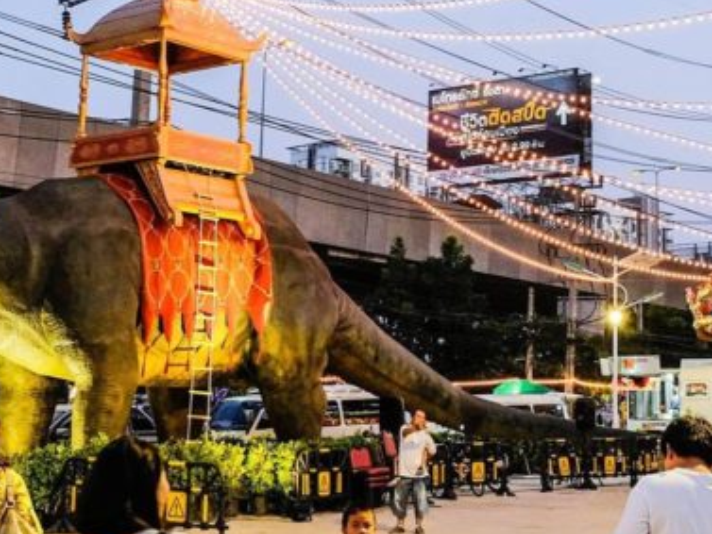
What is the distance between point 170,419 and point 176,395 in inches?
16.8

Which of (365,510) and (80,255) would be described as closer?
(365,510)

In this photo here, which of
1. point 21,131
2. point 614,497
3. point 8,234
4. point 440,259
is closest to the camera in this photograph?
point 8,234

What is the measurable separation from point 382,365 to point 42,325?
5.20 meters

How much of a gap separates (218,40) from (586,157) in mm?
37173

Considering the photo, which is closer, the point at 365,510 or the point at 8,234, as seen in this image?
the point at 365,510

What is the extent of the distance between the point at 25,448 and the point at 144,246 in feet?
8.32

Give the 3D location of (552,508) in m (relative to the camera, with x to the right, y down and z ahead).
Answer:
(3.24, 3.91, 19.76)

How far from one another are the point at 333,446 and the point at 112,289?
618 centimetres

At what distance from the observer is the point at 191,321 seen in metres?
12.8

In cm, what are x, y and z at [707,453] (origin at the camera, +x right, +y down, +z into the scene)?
(143, 75, 482)

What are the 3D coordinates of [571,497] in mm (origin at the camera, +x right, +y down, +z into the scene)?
(4037, 4245, 22447)

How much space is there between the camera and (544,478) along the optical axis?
952 inches

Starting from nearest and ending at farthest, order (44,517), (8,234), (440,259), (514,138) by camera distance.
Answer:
(8,234)
(44,517)
(440,259)
(514,138)

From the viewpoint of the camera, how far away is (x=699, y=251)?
6798 centimetres

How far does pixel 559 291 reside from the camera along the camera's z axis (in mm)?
52027

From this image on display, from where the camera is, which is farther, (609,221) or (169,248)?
(609,221)

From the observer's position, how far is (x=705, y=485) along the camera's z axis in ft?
15.3

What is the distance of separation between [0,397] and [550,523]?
26.3 ft

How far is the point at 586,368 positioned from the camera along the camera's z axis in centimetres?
4613

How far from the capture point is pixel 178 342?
1273cm

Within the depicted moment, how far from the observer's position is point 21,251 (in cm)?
1168

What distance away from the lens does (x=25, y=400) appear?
1278 centimetres
